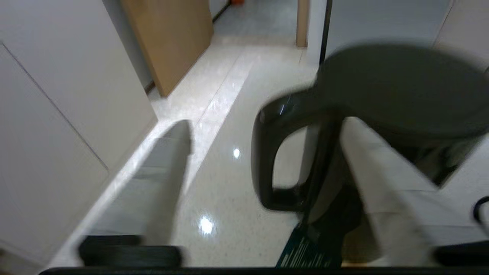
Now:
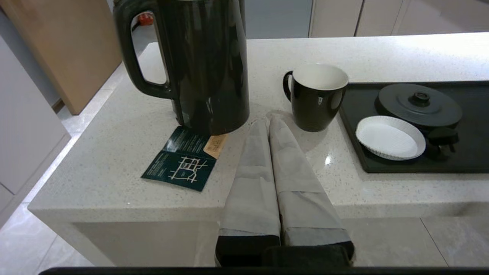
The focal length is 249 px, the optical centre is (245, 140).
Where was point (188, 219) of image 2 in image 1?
out of view
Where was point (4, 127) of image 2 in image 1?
[108, 111]
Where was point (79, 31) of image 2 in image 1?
[177, 14]
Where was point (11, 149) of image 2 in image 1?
[111, 130]
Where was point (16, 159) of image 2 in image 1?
[113, 139]
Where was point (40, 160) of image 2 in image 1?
[131, 140]
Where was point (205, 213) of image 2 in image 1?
out of view
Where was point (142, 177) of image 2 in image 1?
out of view
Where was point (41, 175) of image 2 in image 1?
[131, 155]
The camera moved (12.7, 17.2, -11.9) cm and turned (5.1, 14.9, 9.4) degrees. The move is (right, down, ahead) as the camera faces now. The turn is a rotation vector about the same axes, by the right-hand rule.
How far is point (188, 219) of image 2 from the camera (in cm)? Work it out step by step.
Same point in image 1: out of view, so can't triangulate
Depth by eye ≈ 35.5 cm
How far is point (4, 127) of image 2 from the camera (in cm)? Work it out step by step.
Same point in image 1: (108, 111)
Lens distortion: small
Without the rotation = (108, 111) rotated by (-5.1, -14.9, -9.4) degrees = (6, 163)
Parallax in y = 163 - 127 = 36 px
Pixels from centre = 163 - 140 = 23 px
Depth = (focal length × move down - pixels from centre × move ahead) / parallax = (249 × 17.2 - 23 × (-11.9)) / 36 = (4282.8 - (-273.7)) / 36 = 4556.5 / 36 = 126.6 cm
